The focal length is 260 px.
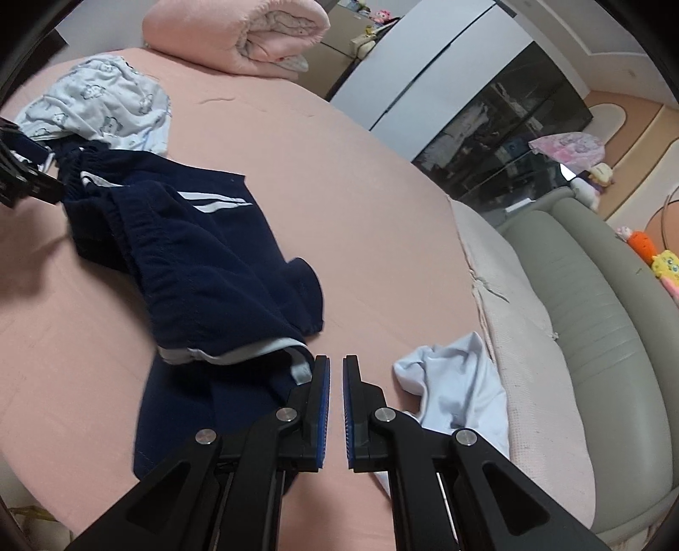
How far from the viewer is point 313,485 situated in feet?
0.499

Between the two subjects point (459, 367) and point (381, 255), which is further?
point (381, 255)

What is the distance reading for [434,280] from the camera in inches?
17.90

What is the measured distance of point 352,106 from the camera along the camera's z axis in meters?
1.488

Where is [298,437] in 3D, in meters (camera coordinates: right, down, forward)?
(-0.012, 0.044, 0.069)

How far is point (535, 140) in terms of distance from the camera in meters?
1.201

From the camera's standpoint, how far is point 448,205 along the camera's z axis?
38.68 inches

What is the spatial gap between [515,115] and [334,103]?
132.2cm

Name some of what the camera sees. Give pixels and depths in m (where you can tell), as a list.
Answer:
- wardrobe (445,63)
- rolled pink blanket (246,34)
- small white garment (458,381): 0.211 m
- grey padded headboard (594,318)

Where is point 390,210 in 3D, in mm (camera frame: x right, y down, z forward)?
(109, -172, 523)

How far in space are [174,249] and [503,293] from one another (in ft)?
2.284

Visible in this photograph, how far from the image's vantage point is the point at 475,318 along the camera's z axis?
0.484 meters

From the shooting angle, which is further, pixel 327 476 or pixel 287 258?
pixel 287 258

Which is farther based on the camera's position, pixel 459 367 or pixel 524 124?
pixel 524 124

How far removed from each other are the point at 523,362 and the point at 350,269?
16.05 inches

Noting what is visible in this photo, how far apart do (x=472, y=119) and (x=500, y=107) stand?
26.0cm

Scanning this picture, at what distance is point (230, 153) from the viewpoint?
32.4cm

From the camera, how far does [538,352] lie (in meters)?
0.471
